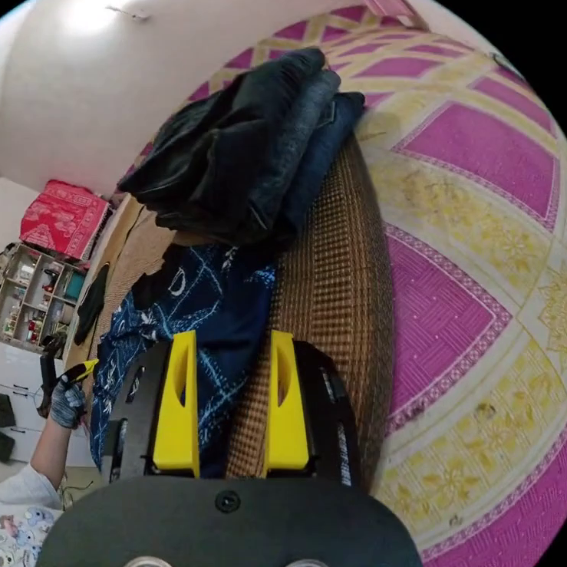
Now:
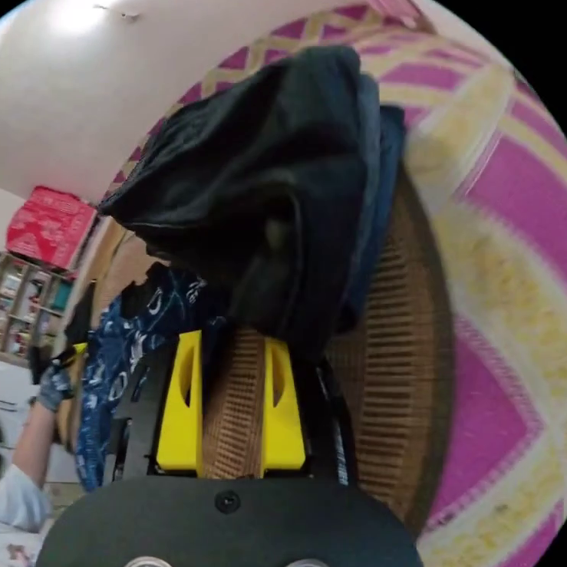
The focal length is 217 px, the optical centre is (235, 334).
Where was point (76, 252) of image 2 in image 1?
[89, 243]
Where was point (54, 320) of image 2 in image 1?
[67, 308]
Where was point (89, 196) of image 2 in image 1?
[101, 190]
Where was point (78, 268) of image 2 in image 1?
[91, 259]
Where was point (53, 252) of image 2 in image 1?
[66, 242]
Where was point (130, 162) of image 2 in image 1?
[142, 156]
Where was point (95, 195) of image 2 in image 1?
[107, 188]
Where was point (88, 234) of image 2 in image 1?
[101, 226]
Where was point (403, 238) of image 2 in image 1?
[329, 198]
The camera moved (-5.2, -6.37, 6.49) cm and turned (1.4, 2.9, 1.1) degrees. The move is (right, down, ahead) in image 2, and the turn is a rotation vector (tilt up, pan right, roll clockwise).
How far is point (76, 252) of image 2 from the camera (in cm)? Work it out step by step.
Match in image 1: (89, 243)
Lens distortion: too large to triangulate
Depth by eye ≈ 218.8 cm
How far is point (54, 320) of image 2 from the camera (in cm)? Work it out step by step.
Match in image 1: (67, 308)
Lens distortion: too large to triangulate
Depth by eye ≈ 228.4 cm
